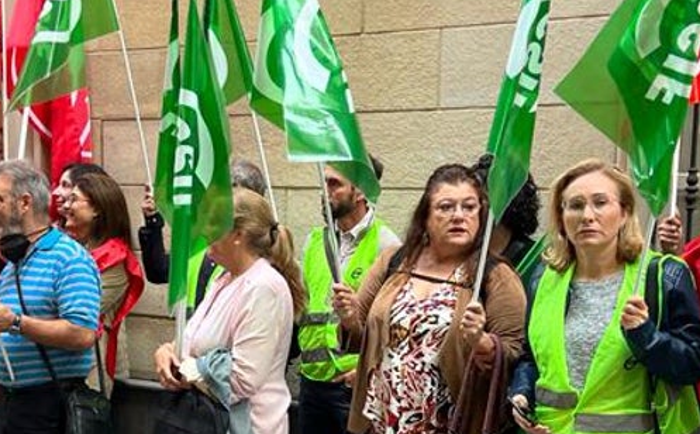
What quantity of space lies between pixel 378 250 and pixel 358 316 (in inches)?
35.6

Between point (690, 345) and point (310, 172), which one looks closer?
point (690, 345)

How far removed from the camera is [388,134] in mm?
5822

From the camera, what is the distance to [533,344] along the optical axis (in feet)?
12.5

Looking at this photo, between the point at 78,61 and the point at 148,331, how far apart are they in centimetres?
167

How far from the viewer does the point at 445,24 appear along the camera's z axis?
565 cm

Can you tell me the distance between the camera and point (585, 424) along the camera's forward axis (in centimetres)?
364

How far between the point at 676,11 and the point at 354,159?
1160 millimetres

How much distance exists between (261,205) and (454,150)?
159 cm

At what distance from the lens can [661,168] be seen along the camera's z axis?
3716 millimetres

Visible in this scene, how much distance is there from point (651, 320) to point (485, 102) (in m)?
2.22

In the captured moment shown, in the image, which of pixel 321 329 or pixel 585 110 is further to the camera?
pixel 321 329

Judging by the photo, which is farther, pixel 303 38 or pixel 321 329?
pixel 321 329

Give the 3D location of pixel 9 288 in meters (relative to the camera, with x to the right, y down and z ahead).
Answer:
(-1.33, 0.28, 4.45)

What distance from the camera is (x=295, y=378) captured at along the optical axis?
5780 mm

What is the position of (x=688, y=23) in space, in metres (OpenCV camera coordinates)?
(0.99, -0.57, 3.65)

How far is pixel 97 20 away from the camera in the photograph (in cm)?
542

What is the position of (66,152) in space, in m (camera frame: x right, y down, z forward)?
(-1.62, -0.37, 6.58)

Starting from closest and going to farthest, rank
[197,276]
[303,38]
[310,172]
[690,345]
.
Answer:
1. [690,345]
2. [303,38]
3. [197,276]
4. [310,172]

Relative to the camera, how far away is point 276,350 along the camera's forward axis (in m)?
4.26

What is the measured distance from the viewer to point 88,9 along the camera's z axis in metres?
5.42

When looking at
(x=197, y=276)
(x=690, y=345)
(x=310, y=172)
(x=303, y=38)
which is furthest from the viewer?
(x=310, y=172)

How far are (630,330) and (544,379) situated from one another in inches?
14.4
